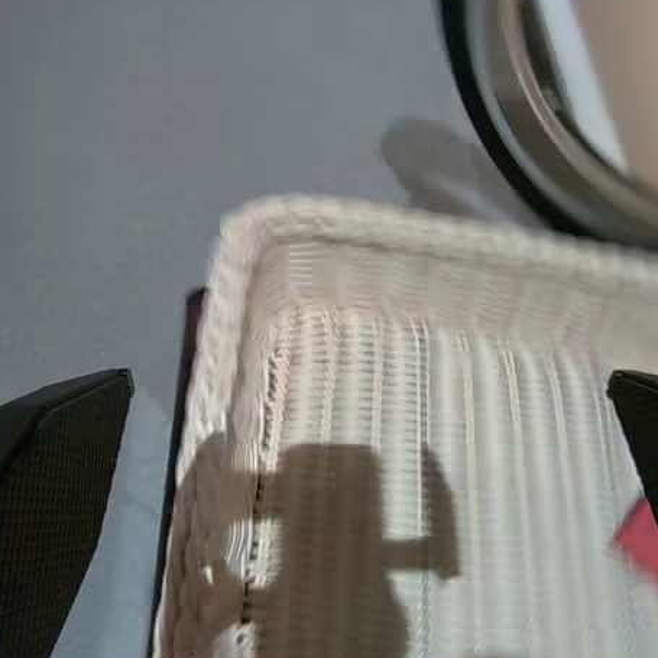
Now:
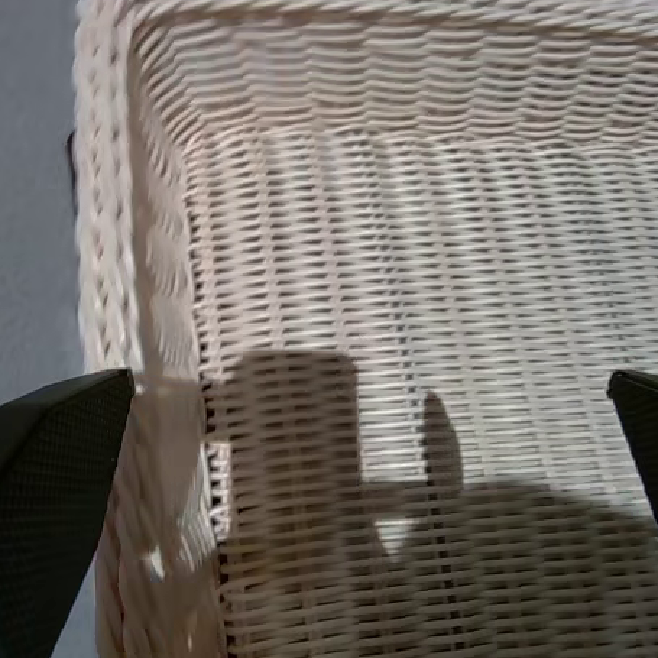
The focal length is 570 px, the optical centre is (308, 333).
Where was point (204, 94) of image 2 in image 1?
[301, 286]
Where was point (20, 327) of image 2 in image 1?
hidden
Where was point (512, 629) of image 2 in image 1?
out of view
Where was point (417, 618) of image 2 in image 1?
out of view
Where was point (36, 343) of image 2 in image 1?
hidden
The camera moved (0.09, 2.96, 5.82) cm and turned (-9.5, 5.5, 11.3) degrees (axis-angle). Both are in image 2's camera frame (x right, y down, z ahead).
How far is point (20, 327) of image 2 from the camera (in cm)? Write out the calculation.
In image 1: hidden, so can't triangulate
Estimated depth ~ 57.6 cm
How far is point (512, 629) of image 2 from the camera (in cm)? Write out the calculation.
In image 1: out of view, so can't triangulate
Estimated depth ~ 21.6 cm
